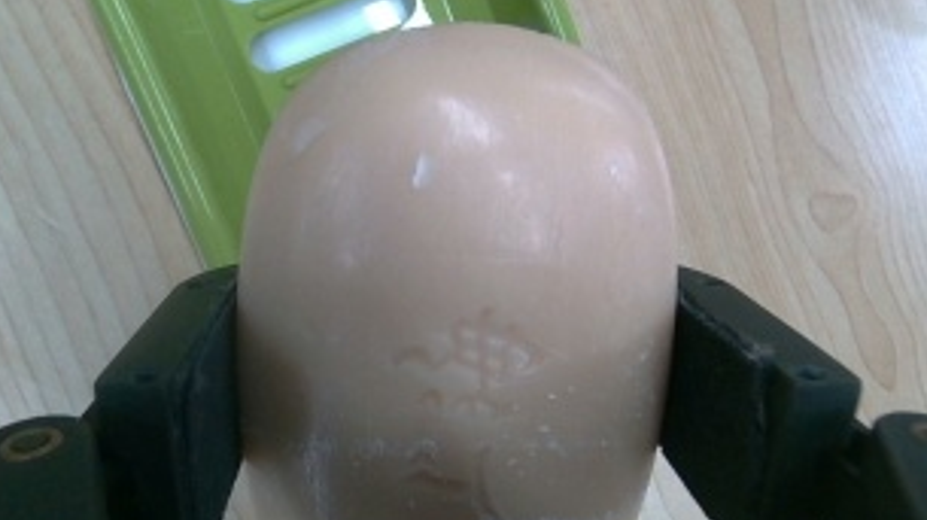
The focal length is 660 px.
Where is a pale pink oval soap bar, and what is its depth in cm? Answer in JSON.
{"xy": [457, 293], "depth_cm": 7.4}
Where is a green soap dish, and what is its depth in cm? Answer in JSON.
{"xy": [229, 4], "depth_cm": 16.0}
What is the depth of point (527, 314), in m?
0.075
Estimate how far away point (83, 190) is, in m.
0.168
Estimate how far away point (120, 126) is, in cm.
16.8
